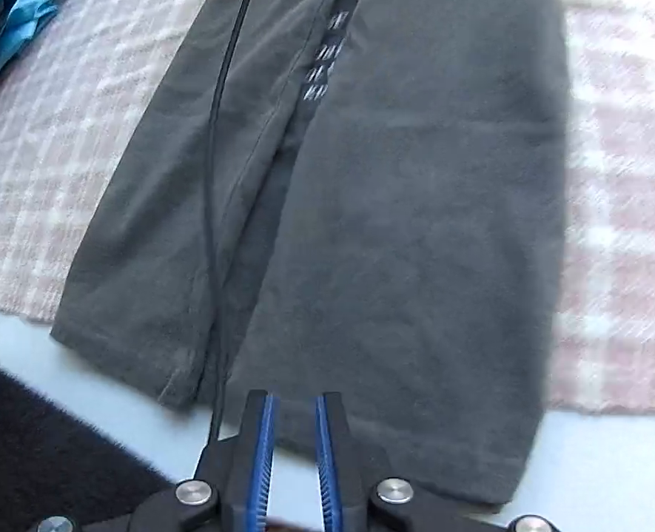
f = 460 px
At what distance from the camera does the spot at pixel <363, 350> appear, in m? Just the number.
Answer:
0.166
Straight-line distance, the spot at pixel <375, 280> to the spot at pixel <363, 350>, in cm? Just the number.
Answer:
2.6
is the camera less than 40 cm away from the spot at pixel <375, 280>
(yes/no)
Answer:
yes
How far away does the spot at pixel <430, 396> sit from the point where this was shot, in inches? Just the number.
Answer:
6.1
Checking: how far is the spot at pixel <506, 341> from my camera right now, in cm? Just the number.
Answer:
15.0
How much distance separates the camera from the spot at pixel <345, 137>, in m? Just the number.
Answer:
0.193
